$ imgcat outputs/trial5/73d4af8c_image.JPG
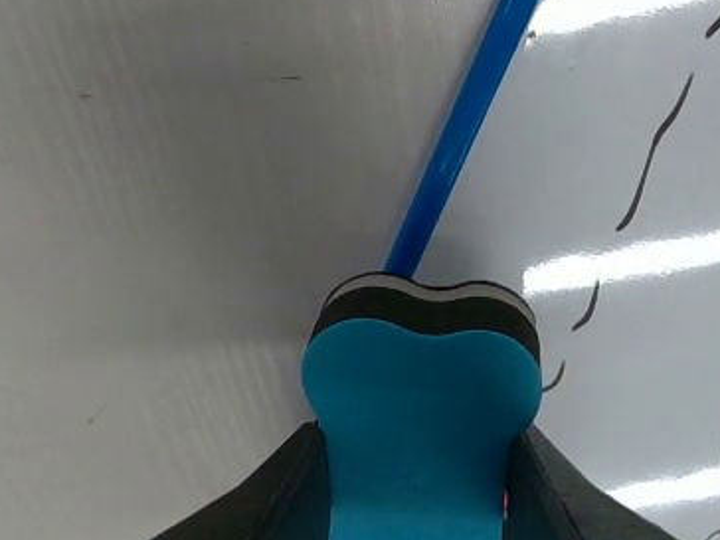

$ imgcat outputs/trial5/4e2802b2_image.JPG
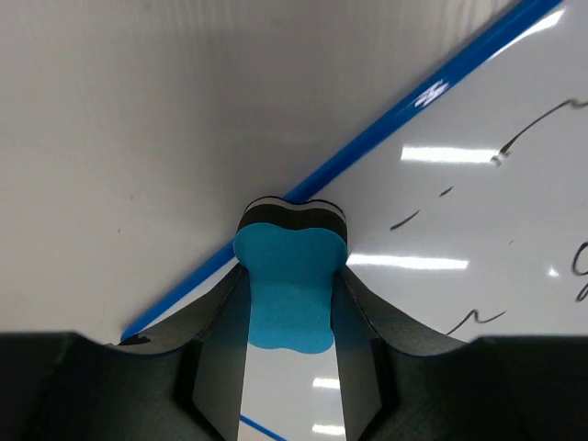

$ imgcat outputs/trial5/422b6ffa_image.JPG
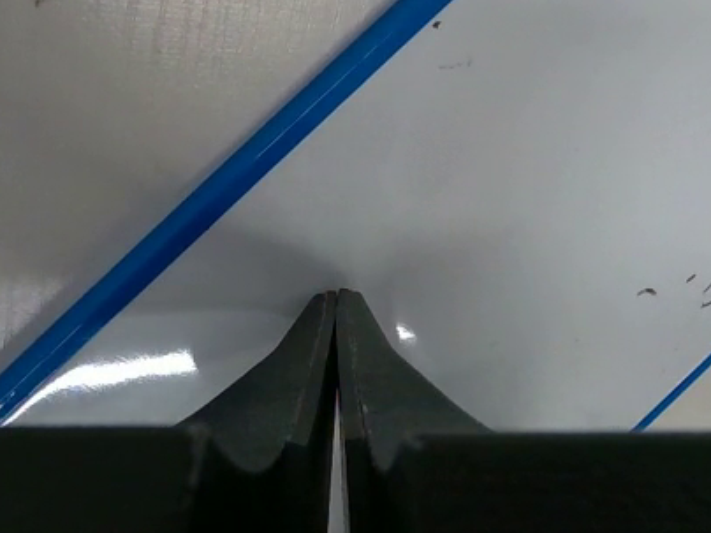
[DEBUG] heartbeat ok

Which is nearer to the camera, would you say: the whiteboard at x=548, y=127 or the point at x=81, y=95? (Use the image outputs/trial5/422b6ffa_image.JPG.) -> The point at x=81, y=95.
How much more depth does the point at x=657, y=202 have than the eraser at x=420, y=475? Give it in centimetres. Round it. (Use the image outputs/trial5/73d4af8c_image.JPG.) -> About 2 cm.
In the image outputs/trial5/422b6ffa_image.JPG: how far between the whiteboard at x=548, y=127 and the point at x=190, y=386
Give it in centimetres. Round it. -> About 9 cm.
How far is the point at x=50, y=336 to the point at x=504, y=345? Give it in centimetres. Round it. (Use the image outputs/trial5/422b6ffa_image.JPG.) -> About 10 cm.
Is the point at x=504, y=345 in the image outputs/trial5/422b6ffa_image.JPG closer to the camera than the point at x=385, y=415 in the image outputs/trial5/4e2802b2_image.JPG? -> No.
